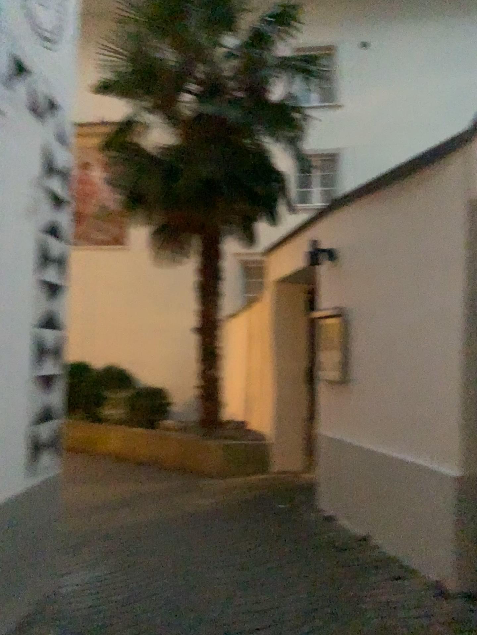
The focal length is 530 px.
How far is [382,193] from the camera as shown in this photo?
3.72m

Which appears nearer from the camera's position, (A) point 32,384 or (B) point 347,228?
(A) point 32,384

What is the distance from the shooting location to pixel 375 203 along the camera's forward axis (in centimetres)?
380

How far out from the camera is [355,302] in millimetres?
3949

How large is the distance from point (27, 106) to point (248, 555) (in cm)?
292

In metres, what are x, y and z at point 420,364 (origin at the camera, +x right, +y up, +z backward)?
(1.09, -0.32, -3.17)

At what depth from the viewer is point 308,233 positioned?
478 centimetres

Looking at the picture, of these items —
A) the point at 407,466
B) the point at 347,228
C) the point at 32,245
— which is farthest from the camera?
the point at 347,228

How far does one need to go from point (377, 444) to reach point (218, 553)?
127cm

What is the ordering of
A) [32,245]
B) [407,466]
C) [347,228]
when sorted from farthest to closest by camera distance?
[347,228] > [407,466] > [32,245]

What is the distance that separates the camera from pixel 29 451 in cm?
275

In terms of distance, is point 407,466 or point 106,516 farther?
point 106,516

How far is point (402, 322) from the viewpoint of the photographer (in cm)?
338

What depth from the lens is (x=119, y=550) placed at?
11.6 feet

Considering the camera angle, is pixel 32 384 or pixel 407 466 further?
pixel 407 466

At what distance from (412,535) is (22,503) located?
2.16m

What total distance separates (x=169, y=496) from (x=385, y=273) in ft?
9.57

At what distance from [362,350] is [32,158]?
247cm

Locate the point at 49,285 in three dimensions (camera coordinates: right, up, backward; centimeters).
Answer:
(-112, 15, -317)

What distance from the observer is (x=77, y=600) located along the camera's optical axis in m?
2.78

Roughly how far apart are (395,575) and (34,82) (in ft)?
10.9

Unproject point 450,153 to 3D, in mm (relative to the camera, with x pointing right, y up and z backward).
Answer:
(1216, 900, -3047)

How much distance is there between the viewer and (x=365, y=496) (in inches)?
142
